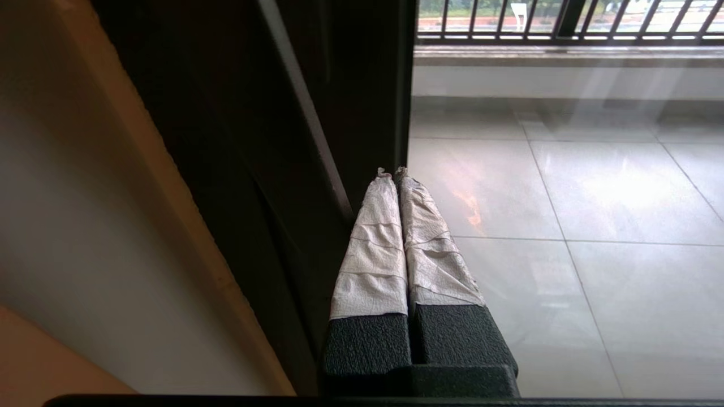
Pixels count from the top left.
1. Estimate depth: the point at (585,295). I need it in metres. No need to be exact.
1.2
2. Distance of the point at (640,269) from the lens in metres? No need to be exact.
1.2
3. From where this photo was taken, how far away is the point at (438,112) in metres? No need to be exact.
1.8
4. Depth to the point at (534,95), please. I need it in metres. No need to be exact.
1.8
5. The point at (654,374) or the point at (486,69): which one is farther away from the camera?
point at (486,69)
